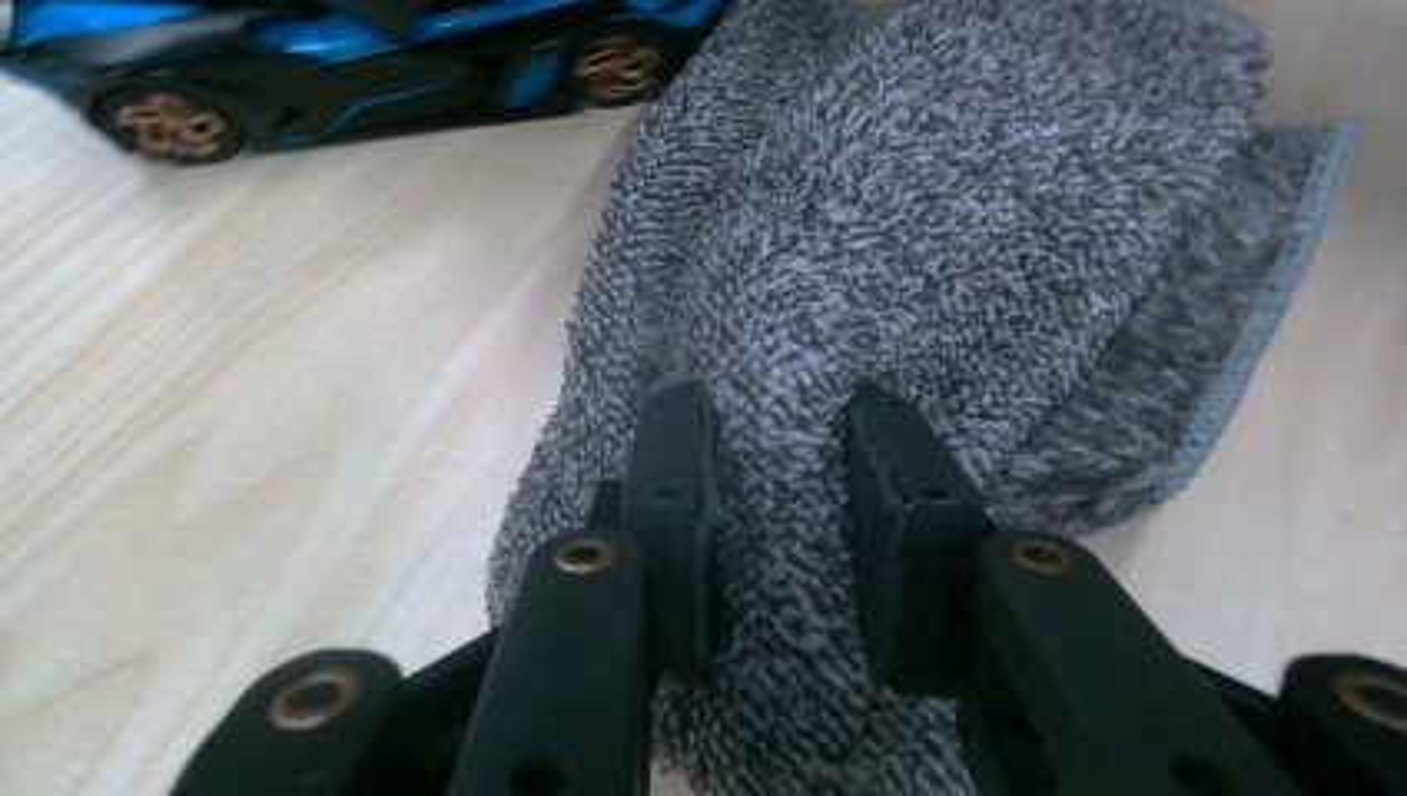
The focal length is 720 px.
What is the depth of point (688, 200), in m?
0.121
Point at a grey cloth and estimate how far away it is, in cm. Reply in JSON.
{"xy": [927, 250], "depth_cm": 9.4}
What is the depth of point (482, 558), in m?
0.128
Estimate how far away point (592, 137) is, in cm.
16.2
